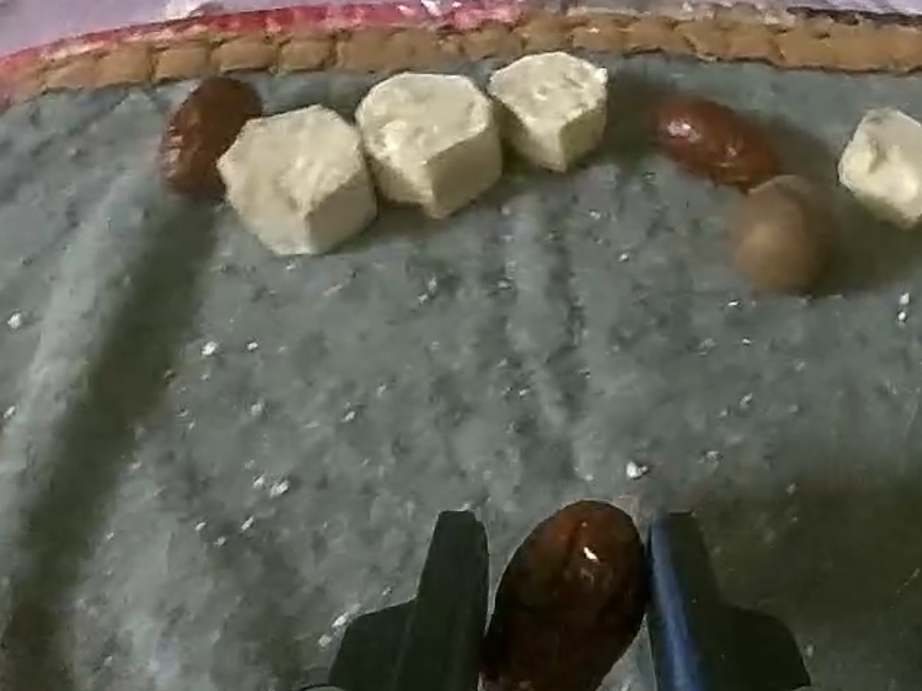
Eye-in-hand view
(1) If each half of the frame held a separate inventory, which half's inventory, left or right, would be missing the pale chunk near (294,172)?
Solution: Right
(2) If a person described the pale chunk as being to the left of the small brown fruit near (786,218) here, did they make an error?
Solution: No
